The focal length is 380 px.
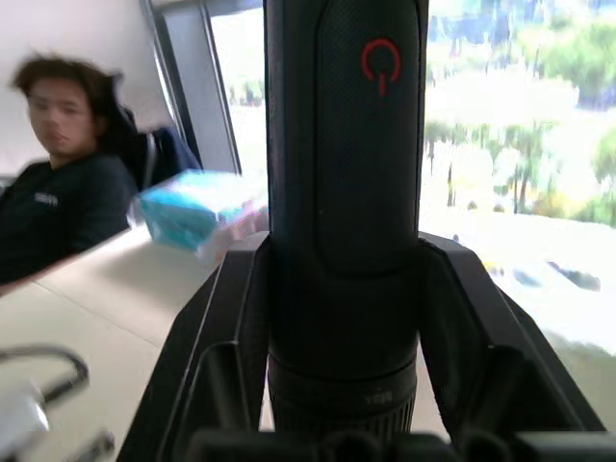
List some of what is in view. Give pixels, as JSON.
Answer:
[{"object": "person", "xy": [58, 202]}]

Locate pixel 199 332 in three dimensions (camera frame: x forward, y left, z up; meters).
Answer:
(0.061, 0.018, -0.017)

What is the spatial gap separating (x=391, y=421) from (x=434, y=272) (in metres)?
0.037

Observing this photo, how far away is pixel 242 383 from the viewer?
6.1cm

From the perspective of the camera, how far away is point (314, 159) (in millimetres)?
75

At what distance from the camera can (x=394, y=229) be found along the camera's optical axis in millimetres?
79

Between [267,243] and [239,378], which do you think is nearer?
[239,378]

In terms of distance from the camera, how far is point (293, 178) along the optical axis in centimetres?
7.8

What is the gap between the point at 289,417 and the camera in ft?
0.291

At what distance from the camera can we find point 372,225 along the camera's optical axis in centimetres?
7.7

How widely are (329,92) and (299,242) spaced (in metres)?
0.030

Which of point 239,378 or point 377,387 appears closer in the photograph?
point 239,378

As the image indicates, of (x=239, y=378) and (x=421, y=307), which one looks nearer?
(x=239, y=378)

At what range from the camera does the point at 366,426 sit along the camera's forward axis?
8.4cm

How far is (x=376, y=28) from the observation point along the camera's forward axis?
6.9 cm

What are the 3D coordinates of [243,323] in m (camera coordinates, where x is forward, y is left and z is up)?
(0.063, 0.011, -0.016)
